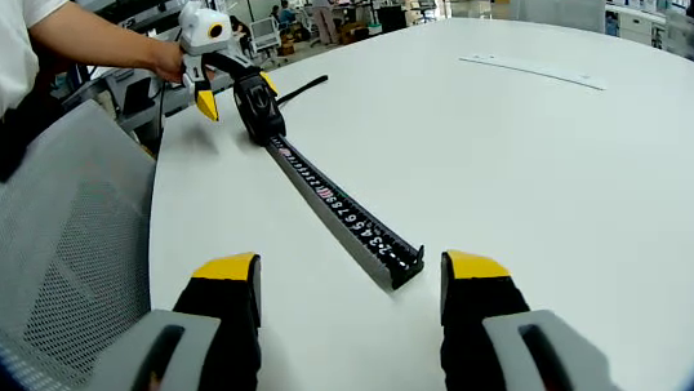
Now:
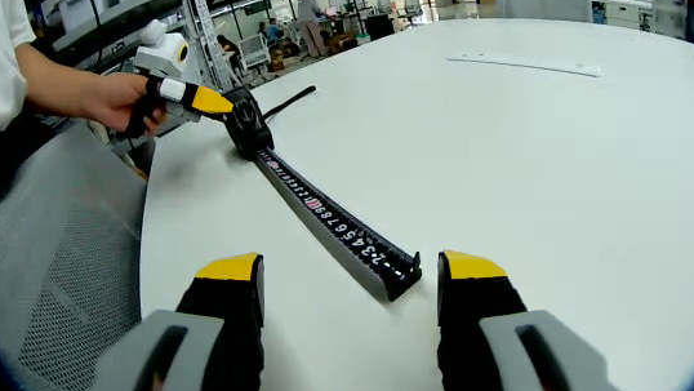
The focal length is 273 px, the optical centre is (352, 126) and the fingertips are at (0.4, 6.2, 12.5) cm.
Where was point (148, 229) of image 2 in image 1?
[157, 212]
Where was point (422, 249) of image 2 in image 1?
[425, 243]
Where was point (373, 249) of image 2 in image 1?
[380, 240]
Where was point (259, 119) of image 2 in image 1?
[273, 106]
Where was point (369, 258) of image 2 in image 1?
[376, 248]
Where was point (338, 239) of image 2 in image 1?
[348, 228]
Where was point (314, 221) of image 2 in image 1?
[325, 210]
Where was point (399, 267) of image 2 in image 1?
[403, 258]
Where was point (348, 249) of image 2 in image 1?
[357, 239]
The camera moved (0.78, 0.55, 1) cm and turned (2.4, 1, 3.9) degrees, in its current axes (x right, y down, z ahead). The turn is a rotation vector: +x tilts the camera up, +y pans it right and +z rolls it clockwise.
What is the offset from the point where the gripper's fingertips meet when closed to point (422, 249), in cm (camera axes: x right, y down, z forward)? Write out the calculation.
In image 1: (425, 243)
Lens distortion: too large to triangulate
Estimated depth ≈ 15.3 cm
Right of the camera ≈ 4.3 cm
Down from the camera ≈ 7.6 cm
Offset = (right, down, depth) - fingertips = (4.3, 7.6, 15.3) - (0.4, 6.2, 12.5) = (3.9, 1.4, 2.8) cm
Is that point where the fingertips would close? no
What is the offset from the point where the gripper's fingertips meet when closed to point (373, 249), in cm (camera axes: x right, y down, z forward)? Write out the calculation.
In image 1: (380, 240)
Lens distortion: too large to triangulate
Estimated depth ≈ 14.8 cm
Right of the camera ≈ 1.2 cm
Down from the camera ≈ 7.2 cm
Offset = (right, down, depth) - fingertips = (1.2, 7.2, 14.8) - (0.4, 6.2, 12.5) = (0.8, 1.0, 2.3) cm
Is that point where the fingertips would close? no
